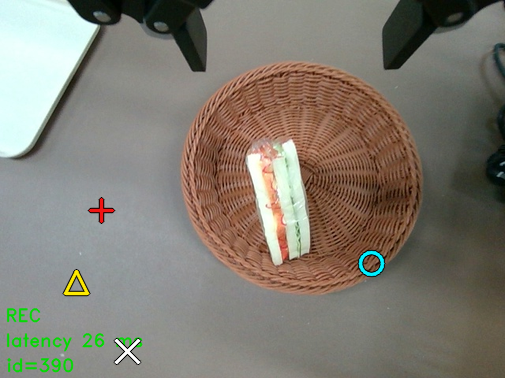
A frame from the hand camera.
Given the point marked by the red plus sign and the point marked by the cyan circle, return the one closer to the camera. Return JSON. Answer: {"result": "point marked by the cyan circle"}
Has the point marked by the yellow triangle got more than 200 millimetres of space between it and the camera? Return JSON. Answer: {"result": true}
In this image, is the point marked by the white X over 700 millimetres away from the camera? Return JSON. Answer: {"result": false}
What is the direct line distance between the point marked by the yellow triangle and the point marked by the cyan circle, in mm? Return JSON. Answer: {"result_mm": 365}
